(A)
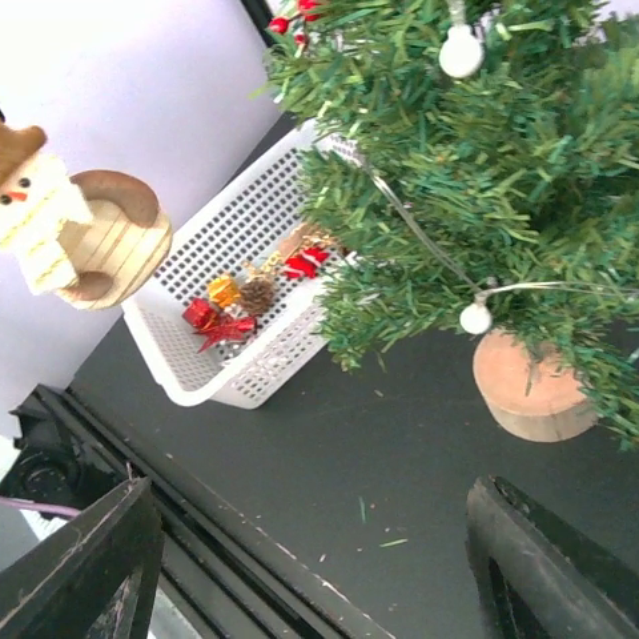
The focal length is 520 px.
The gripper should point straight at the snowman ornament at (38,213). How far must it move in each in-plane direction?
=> 13.1 cm left, then 0.9 cm up
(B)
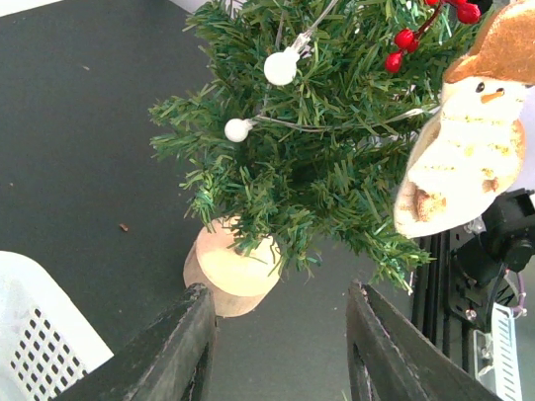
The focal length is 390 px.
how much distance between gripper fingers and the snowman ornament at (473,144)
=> 12.9 cm
